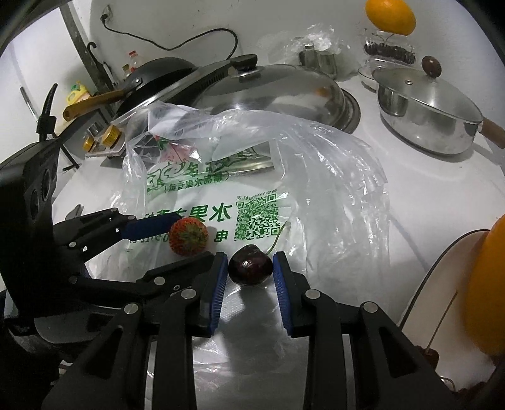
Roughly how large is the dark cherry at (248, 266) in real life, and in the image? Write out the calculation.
Physical size ≈ 2.5 cm
Opposite edges: (235, 252), (262, 281)
Apparent size = √((262 - 235)² + (281 - 252)²) = 40 px
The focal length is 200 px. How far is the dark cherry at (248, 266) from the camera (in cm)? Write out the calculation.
Depth = focal length × physical size / apparent size = 200 × 2.5 / 40 = 12.5 cm
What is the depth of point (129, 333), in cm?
5.0
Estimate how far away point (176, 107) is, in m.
0.202
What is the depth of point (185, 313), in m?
0.067
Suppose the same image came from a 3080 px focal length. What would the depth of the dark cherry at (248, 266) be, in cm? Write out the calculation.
Depth = focal length × physical size / apparent size = 3080 × 2.5 / 40 = 192.5 cm
